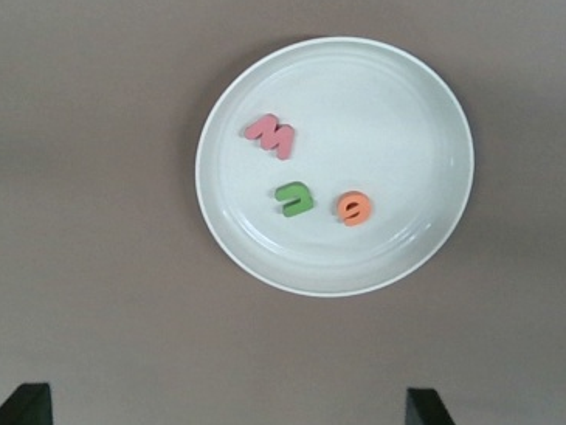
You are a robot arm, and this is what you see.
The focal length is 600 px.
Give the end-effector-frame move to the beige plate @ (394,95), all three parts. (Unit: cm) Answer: Right: 9.9 centimeters / up: 9.0 centimeters / forward: 27.3 centimeters
